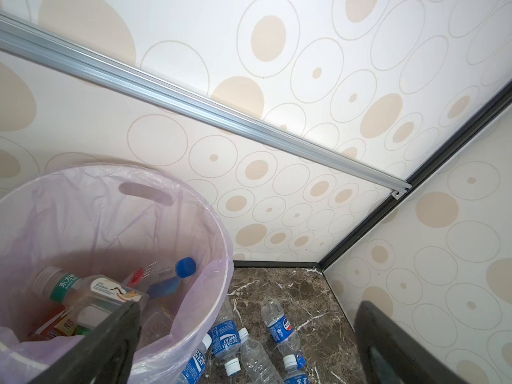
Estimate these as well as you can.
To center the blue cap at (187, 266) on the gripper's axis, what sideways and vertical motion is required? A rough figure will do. Left by 10 cm, then down by 19 cm
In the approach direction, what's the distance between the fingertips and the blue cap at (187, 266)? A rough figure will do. Roughly 23 cm
